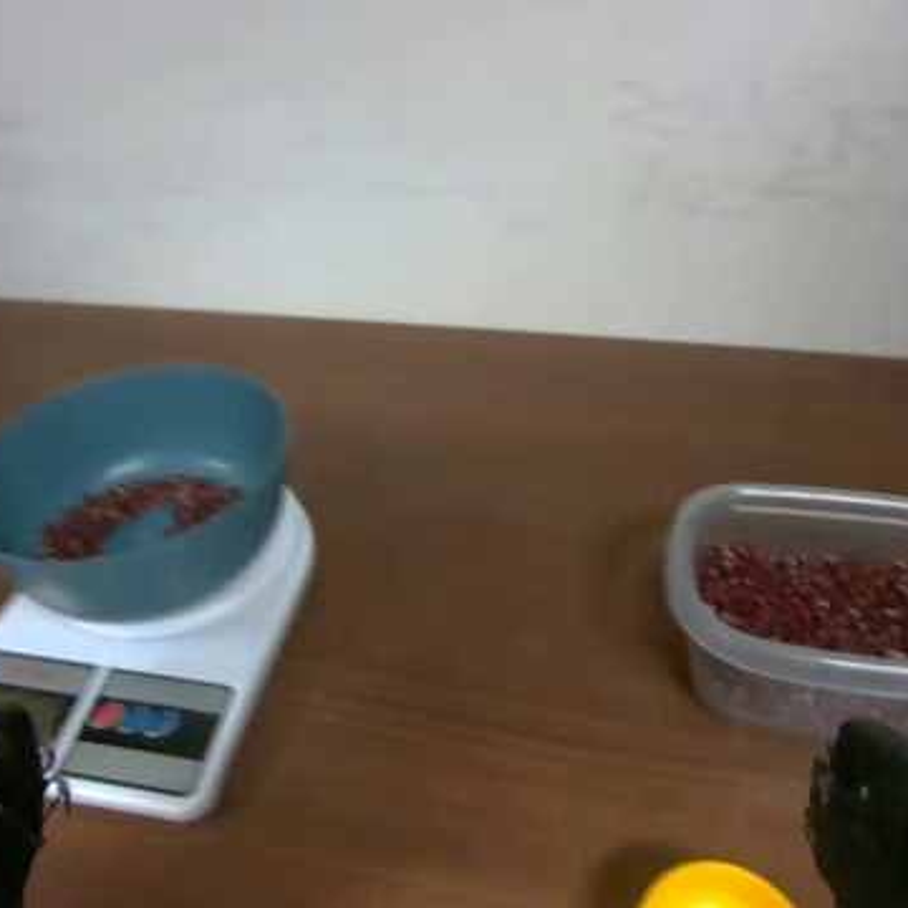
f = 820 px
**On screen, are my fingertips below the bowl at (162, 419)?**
yes

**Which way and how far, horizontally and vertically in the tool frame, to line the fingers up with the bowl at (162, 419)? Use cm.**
left: 17.0cm, then down: 11.6cm

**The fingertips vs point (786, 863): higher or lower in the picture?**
higher

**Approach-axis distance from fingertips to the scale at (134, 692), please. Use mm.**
241mm

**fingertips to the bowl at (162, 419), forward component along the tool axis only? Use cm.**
38.4cm

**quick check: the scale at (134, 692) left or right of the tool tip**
left

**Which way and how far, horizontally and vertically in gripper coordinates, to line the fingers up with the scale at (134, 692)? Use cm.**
left: 15.0cm, then down: 20.0cm

